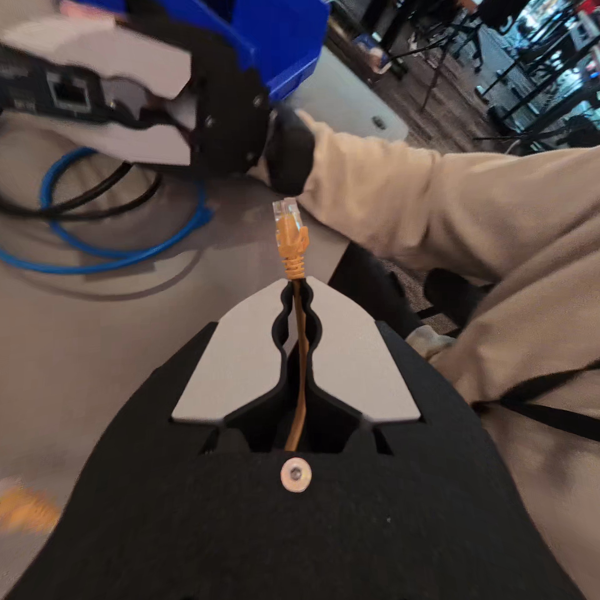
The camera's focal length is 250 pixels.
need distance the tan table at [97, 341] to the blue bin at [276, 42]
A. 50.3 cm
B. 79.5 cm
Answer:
A.
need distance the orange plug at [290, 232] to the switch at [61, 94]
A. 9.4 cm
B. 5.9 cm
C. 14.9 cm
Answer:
C.
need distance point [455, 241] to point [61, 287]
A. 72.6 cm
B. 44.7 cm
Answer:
B.
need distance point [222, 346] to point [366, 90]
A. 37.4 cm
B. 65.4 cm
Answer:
B.
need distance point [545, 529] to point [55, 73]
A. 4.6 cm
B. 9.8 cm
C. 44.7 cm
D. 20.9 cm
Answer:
C.
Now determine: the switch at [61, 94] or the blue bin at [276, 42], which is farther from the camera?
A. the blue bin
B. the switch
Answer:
A.
